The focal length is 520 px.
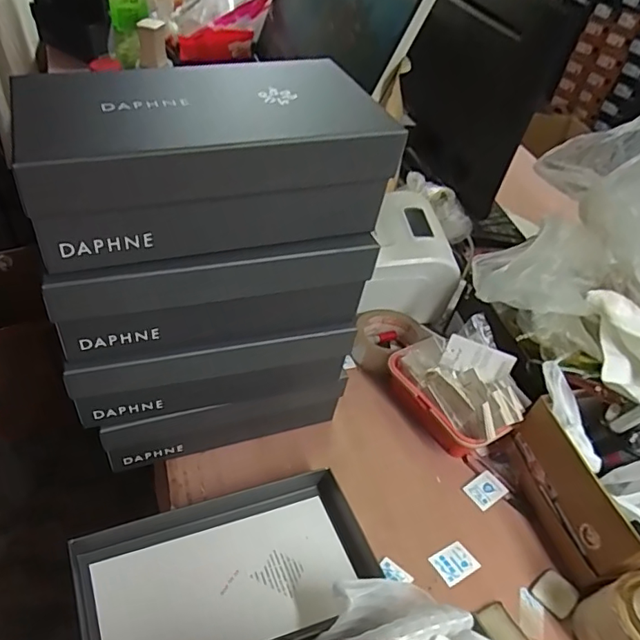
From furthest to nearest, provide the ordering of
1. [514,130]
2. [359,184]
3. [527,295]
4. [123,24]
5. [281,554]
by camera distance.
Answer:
[123,24] → [514,130] → [527,295] → [281,554] → [359,184]

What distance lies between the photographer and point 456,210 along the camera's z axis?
97.0cm

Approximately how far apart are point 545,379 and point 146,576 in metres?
0.501

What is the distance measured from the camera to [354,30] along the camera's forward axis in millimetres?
932

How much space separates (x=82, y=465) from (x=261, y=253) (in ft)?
3.401

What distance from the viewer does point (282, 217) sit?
452 millimetres

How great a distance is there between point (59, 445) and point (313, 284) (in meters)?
1.041

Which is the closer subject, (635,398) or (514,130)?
(635,398)

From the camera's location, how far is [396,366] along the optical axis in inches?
28.19

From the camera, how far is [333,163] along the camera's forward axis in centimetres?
43.4

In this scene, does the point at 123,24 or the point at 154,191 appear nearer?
the point at 154,191

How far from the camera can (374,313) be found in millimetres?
806

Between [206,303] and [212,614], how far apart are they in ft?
1.040

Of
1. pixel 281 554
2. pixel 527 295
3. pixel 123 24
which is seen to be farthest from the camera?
pixel 123 24

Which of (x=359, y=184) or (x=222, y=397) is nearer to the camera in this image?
(x=359, y=184)

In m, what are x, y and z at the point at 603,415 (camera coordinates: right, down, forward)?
(0.312, 0.114, 0.633)

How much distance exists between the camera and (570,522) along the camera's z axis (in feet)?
1.941

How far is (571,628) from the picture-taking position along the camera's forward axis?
549mm

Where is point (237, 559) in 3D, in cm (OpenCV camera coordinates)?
(-9.1, 26.2, 52.9)

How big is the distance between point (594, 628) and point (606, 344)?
0.316m

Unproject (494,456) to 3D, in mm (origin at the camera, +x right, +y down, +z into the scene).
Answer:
(214, 176, 679)

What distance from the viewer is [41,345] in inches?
47.79

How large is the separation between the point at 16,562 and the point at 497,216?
1.339 m
